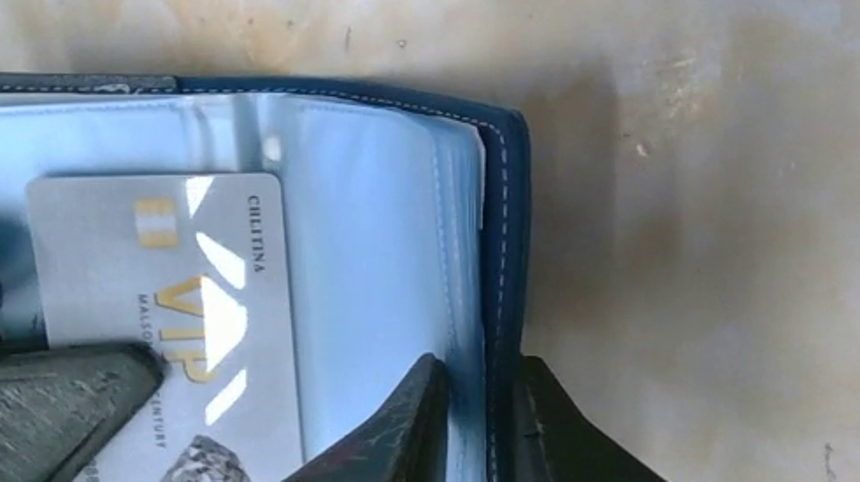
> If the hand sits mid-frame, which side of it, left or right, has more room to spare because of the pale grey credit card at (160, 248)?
right
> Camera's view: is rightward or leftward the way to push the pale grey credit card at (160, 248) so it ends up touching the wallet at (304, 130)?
rightward
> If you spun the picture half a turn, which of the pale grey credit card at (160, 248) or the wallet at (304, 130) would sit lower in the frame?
the wallet
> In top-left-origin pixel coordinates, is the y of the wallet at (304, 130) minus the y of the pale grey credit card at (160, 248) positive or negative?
negative
